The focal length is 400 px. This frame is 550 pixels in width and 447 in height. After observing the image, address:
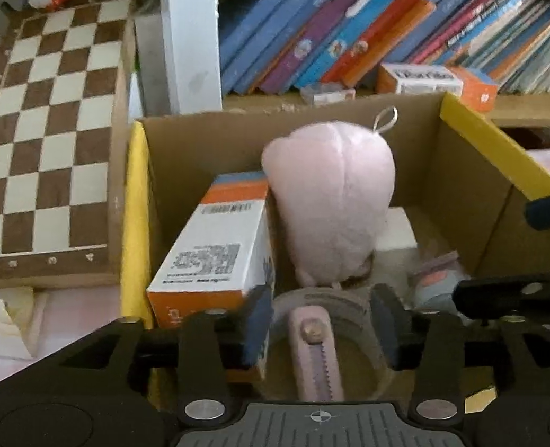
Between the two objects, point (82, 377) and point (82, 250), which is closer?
point (82, 377)

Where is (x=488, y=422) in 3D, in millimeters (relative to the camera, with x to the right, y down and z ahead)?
(33, 33, 52)

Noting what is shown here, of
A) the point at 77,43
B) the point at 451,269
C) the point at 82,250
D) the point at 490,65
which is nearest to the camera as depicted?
the point at 451,269

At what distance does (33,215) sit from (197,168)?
131 millimetres

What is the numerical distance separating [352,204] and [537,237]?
125 millimetres

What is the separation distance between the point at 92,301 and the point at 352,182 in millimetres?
208

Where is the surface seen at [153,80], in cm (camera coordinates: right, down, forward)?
(-13.6, -15.3, 39.9)

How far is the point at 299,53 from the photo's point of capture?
0.405 metres

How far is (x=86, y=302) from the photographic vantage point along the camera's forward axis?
0.273 meters

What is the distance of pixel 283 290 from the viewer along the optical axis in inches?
10.27

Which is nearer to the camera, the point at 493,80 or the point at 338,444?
the point at 338,444

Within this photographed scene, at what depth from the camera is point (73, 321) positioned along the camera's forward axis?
261 mm

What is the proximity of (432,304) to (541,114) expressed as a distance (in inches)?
16.37

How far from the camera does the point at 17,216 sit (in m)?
0.251

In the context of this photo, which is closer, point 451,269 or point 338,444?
point 338,444

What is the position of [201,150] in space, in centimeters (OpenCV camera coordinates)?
(-5.0, -4.8, 25.8)

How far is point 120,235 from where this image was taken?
0.862 ft

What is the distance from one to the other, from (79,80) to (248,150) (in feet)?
0.550

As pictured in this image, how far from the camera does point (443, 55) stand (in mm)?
429

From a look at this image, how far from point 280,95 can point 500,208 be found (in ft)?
0.914

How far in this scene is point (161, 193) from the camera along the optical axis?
27.1 centimetres

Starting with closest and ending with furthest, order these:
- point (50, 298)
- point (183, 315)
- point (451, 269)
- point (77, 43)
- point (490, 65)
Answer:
point (183, 315), point (451, 269), point (50, 298), point (77, 43), point (490, 65)

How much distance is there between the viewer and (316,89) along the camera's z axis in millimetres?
420
